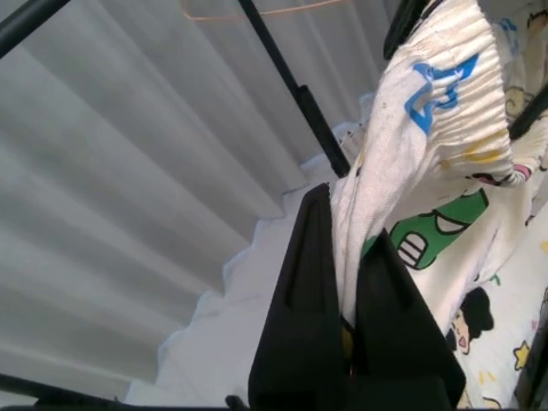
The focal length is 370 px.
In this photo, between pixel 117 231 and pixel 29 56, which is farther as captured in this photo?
pixel 117 231

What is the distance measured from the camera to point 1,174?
991 mm

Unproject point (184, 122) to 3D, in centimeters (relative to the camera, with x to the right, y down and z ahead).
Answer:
(-29.3, -27.3, 124.7)

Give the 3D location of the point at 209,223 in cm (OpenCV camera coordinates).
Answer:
(-24.6, 7.0, 145.7)

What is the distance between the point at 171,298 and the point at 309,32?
3.803ft

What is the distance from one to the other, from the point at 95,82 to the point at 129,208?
39.6 centimetres

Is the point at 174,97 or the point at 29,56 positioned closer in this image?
the point at 29,56

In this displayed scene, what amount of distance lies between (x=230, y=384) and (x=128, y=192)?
2.437ft

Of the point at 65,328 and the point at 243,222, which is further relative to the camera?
the point at 243,222

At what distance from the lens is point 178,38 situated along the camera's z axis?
1.15 m

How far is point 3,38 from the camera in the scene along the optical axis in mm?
509

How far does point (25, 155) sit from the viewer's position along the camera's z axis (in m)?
1.01

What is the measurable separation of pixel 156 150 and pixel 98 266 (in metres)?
0.42

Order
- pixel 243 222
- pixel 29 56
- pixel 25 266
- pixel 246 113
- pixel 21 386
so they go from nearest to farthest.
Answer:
1. pixel 21 386
2. pixel 29 56
3. pixel 25 266
4. pixel 246 113
5. pixel 243 222

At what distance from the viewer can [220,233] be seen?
1506 mm

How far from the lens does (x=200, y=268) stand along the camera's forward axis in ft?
4.84

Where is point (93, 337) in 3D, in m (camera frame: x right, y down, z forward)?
(-0.609, 0.448, 1.289)

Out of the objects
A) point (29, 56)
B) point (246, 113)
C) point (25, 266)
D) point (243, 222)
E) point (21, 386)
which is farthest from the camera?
point (243, 222)

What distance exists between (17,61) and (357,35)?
1255mm

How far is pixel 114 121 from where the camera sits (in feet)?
3.69

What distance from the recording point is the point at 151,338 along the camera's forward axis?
147.7cm

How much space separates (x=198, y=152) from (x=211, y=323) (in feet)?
2.21

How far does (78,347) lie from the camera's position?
124.1 cm
